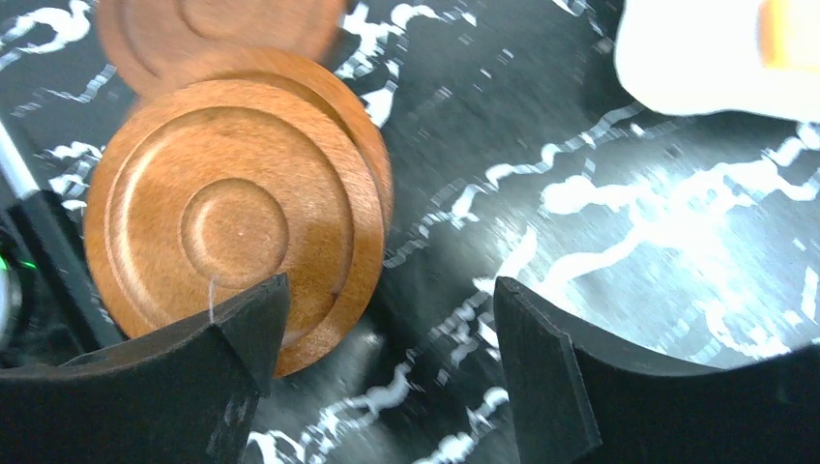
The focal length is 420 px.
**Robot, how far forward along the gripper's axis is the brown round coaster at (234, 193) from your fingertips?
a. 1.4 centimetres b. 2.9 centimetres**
b.

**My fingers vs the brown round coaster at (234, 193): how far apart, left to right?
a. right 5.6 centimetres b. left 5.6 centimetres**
b.

